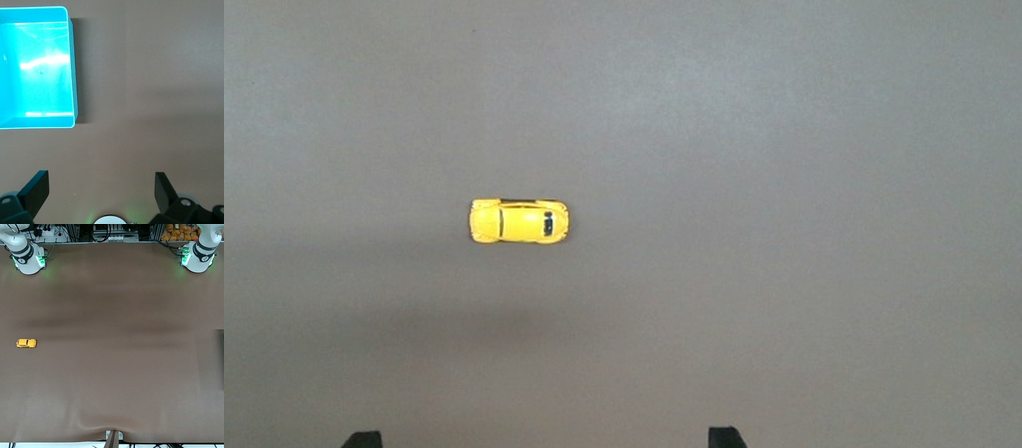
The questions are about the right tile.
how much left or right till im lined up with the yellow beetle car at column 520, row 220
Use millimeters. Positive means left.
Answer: 51
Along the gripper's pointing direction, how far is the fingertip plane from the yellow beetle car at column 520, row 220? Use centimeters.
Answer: 41.1
